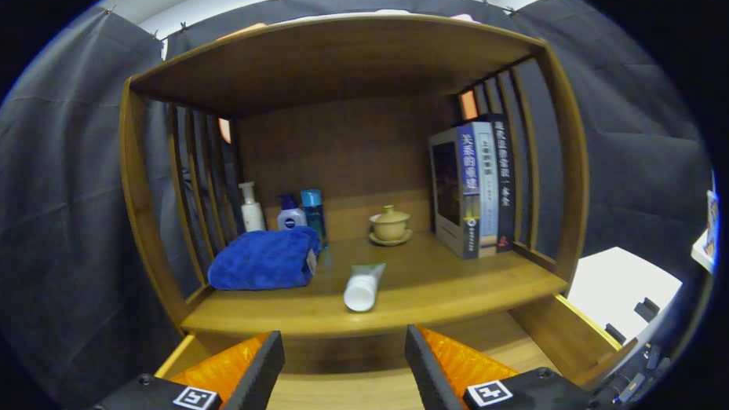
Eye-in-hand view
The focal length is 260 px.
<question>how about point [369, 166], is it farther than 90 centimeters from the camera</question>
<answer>no</answer>
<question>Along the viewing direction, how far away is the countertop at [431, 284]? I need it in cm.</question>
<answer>34.4 centimeters</answer>
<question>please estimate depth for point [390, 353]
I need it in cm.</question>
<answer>34.4 centimeters</answer>
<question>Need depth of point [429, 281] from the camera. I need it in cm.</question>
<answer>35.6 centimeters</answer>
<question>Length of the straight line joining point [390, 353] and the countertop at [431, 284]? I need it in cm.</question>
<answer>14.8 centimeters</answer>
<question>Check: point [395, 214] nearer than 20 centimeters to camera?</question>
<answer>no</answer>
